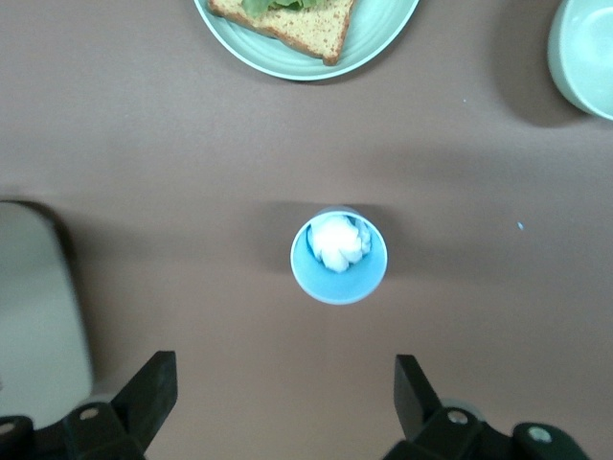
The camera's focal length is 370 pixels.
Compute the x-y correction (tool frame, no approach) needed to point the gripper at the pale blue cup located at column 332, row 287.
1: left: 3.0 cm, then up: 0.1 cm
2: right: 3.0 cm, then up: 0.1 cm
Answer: 2: right: 3.0 cm, then up: 0.1 cm
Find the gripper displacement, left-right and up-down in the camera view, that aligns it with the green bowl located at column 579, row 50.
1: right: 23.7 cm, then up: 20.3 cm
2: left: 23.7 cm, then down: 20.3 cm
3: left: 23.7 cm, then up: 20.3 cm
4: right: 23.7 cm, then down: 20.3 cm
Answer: 1: right: 23.7 cm, then up: 20.3 cm
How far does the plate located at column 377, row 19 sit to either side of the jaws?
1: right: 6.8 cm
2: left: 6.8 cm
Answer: 1: right: 6.8 cm
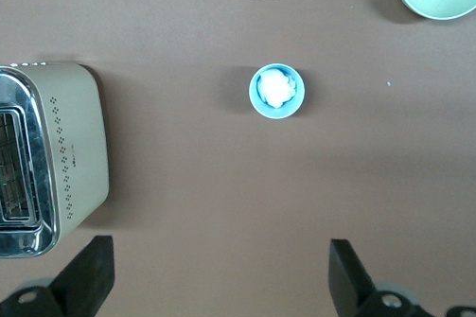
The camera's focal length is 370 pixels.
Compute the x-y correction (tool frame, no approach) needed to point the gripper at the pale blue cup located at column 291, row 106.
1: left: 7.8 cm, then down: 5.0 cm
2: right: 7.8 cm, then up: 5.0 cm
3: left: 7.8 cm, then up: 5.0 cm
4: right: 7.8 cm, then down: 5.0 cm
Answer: 2: right: 7.8 cm, then up: 5.0 cm
